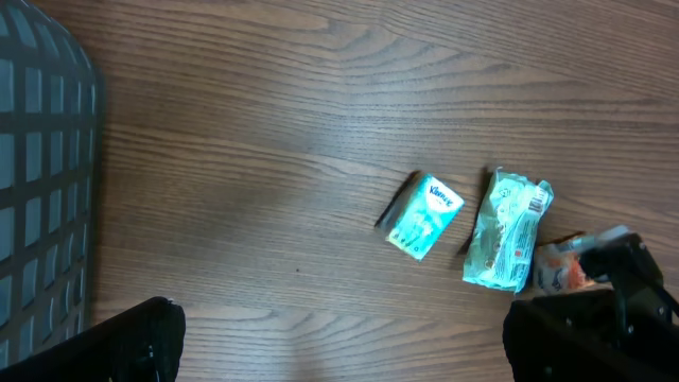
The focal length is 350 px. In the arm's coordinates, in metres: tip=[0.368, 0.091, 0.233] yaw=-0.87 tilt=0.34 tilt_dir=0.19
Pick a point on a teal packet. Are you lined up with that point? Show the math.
Teal packet: pixel (425, 206)
Spot straight below the gripper: (297, 185)
Error right in the picture: about 0.118 m
Error up in the picture: about -0.017 m
Picture right, in the arm's axes = (cos(yaw), sin(yaw)) = (cos(-0.87), sin(-0.87)) = (0.645, -0.764)
Picture up, in the arm's axes = (-sin(yaw), cos(yaw)) = (0.764, 0.645)
Move = error right * picture right + error up * picture up = 0.118 * (0.645, -0.764) + (-0.017) * (0.764, 0.645) = (0.063, -0.101) m
New position = tip + move = (0.368, 0.091) + (0.063, -0.101) = (0.431, -0.010) m
Distance to move = sqrt(0.063^2 + (-0.101)^2) = 0.119 m
Lined up (within 0.02 m)? 0.119 >= 0.02, so no
